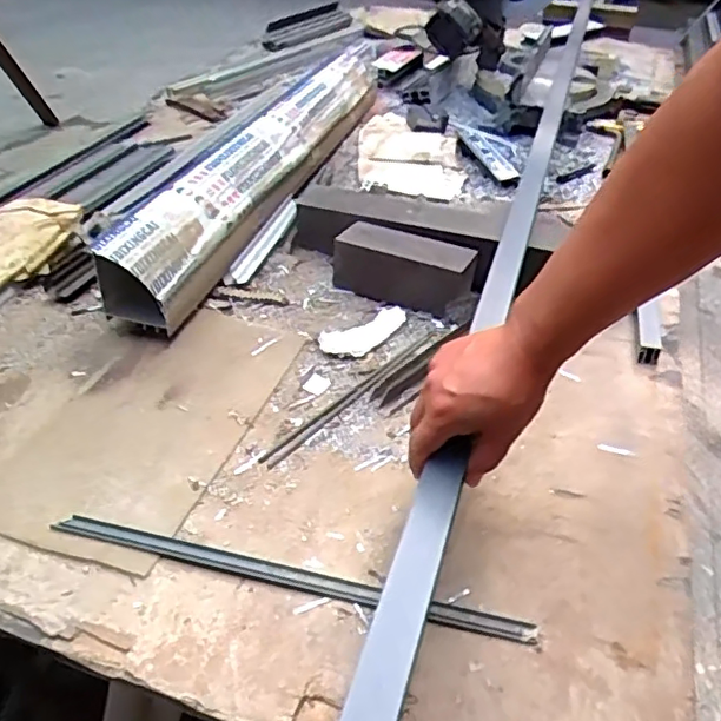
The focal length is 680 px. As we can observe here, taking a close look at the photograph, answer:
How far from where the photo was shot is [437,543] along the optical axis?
54.0 cm

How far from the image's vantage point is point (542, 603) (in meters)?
0.597

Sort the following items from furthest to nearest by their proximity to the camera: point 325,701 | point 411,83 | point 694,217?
1. point 411,83
2. point 325,701
3. point 694,217

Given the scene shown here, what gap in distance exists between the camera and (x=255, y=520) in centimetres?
66.5

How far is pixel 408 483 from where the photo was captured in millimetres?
715

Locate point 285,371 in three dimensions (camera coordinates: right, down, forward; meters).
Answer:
(-0.095, 0.014, 0.858)

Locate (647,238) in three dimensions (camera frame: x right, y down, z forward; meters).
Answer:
(0.200, -0.085, 0.472)

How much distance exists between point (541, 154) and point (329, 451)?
76.8 centimetres

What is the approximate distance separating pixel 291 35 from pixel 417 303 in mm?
1492

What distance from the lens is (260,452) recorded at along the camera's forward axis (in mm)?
739

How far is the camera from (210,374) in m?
0.833

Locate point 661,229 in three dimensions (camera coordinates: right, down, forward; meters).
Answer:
(0.207, -0.090, 0.465)

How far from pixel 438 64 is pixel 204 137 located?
2.680 ft

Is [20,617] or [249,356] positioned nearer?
[20,617]

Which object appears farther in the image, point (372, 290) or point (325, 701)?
point (372, 290)

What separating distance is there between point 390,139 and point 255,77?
590 millimetres

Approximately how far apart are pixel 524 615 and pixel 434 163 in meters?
1.076

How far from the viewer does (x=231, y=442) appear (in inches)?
29.39

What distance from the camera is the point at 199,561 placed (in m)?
0.617

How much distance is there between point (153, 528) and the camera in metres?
0.640

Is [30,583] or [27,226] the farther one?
[27,226]

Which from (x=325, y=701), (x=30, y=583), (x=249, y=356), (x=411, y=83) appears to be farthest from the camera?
(x=411, y=83)

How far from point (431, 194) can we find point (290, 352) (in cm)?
61.3
